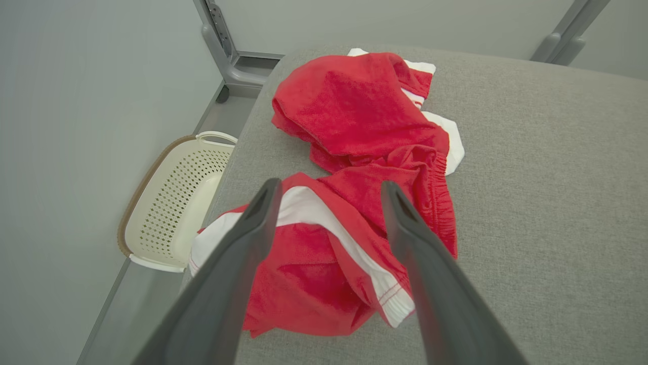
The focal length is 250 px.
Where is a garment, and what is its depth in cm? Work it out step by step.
Pixel: (331, 275)
Edge pixels: (344, 334), (380, 53)
Size in pixels = √((380 − 344)² + (334 − 53)²) = 283 px
True size ≈ 23.7 cm
Depth = focal length × true size ÷ size in pixels = 250 × 23.7 ÷ 283 = 20.9 cm
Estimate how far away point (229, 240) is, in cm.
7.3
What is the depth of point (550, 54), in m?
0.659
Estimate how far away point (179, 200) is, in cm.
59.2
